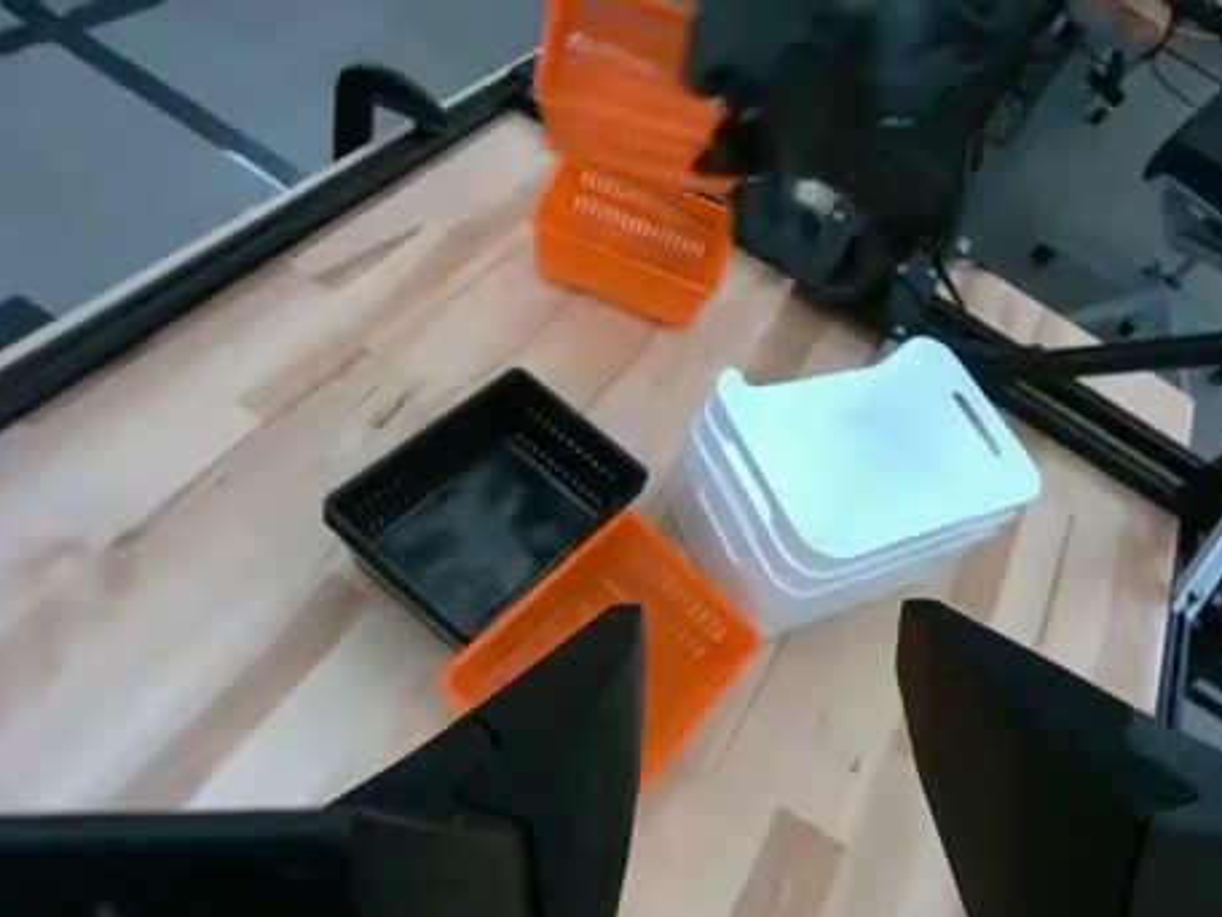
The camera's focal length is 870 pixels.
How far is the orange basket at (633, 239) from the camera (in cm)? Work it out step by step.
Physical size ≈ 15.8 cm
Edge pixels: (534, 217), (723, 271)
Size in pixels = √((723 − 534)² + (271 − 217)²) = 197 px
Distance = focal length × physical size / size in pixels = 870 × 15.8 / 197 = 69.8 cm
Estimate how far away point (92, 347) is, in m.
0.523
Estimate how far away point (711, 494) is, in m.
0.547
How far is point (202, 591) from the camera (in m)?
0.476
